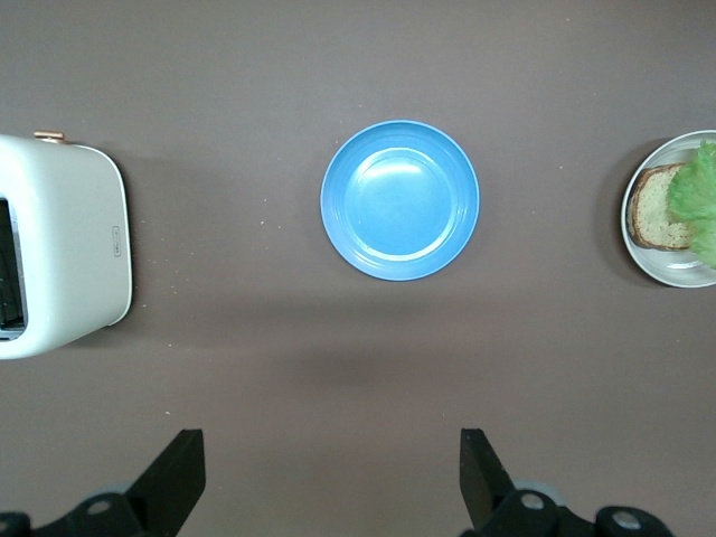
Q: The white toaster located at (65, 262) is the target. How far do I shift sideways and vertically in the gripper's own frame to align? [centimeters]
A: left 29.4, up 4.9
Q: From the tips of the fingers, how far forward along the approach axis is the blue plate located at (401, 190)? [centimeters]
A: 40.8
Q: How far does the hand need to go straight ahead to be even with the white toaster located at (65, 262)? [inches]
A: 11.1
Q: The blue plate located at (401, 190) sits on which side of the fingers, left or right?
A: right
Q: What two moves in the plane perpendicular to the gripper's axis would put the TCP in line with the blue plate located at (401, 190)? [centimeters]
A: right 6.0, up 13.3
